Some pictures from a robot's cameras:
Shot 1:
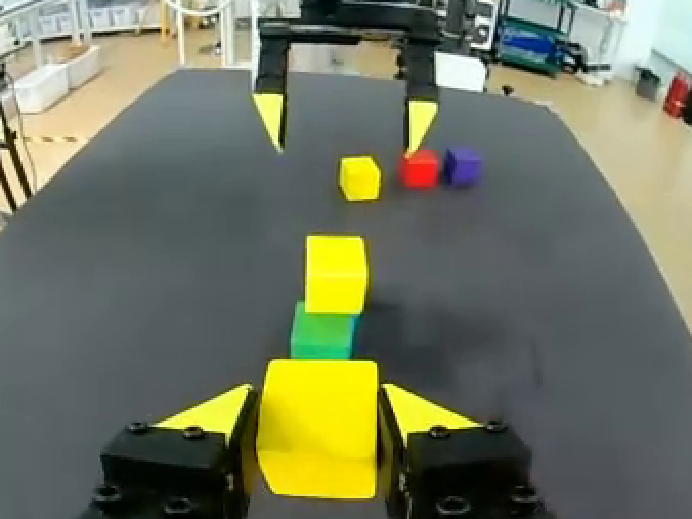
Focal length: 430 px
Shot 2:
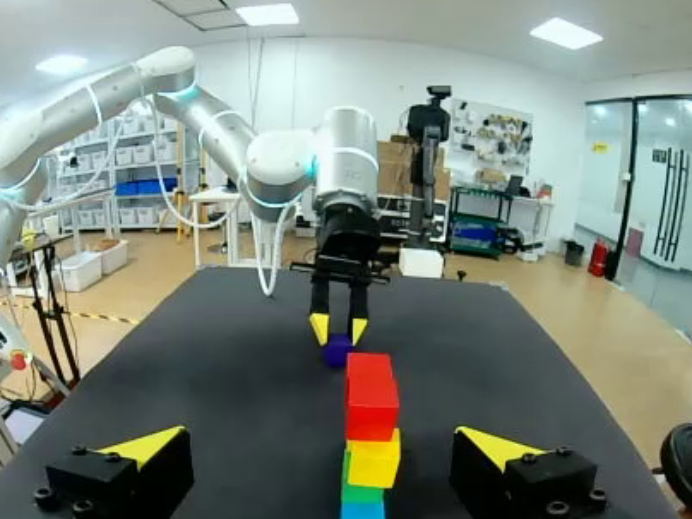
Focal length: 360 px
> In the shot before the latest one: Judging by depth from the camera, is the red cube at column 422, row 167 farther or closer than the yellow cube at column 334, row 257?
farther
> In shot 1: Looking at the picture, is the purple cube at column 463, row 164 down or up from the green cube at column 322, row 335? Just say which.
up
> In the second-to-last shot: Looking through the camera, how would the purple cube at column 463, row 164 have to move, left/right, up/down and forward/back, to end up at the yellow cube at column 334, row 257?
left by 13.8 cm, down by 8.4 cm, back by 21.7 cm
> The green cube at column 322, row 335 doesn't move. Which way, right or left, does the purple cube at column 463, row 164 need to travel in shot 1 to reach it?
left
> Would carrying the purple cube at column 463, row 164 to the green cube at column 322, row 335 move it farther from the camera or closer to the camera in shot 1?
closer
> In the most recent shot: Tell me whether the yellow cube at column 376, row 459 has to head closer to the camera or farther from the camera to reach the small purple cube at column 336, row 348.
farther
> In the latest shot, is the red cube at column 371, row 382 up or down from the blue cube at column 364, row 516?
up
